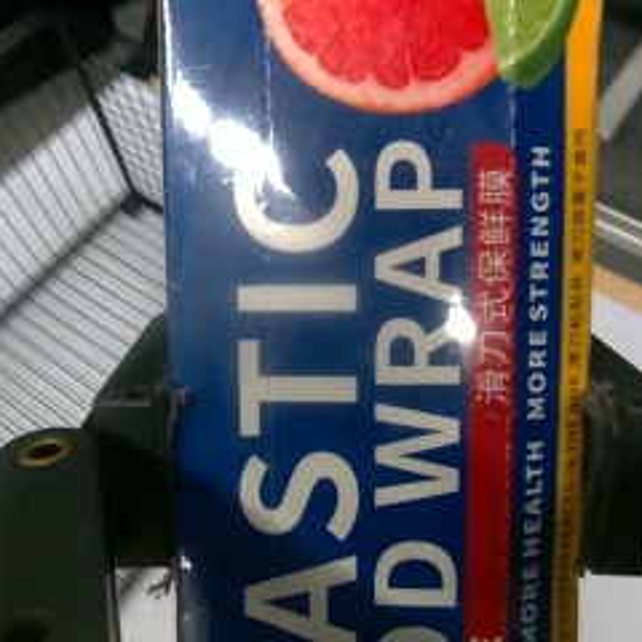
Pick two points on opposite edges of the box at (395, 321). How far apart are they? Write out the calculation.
Physical span ≈ 4.7 cm
Opposite edges: (169, 321), (587, 321)
Span in the image = 587 - 169 = 418 px
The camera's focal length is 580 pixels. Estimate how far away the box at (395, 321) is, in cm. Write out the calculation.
Depth = focal length · physical span / span in the image = 580 · 4.7 / 418 = 6.5 cm
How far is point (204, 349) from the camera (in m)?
0.068
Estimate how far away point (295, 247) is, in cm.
6.5
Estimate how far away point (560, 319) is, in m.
0.064
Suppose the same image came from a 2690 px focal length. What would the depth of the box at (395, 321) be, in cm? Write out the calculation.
Depth = focal length · physical span / span in the image = 2690 · 4.7 / 418 = 30.2 cm
